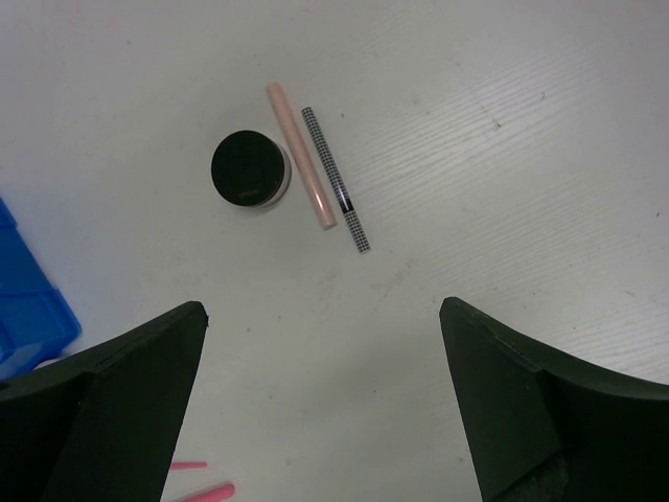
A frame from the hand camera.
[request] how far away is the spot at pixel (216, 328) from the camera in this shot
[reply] Around 37.5cm
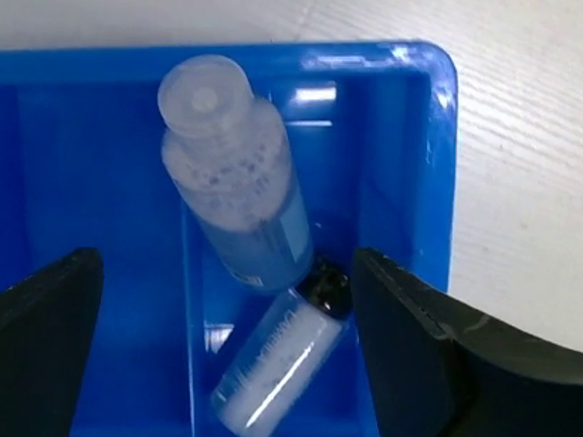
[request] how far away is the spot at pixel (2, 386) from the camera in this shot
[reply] Around 9.0cm
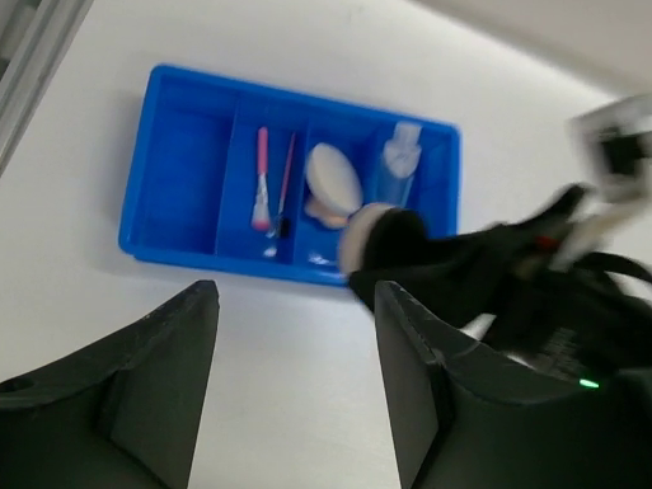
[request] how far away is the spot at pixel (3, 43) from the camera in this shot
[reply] Around 59.3cm
